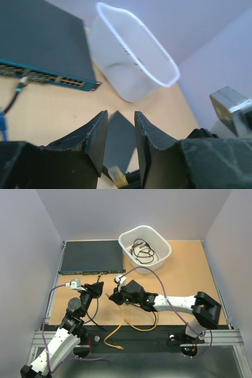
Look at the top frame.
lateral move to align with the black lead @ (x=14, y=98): left: 21.2 centimetres
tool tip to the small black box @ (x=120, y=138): 25.6 centimetres
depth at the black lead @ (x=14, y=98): 29.4 centimetres
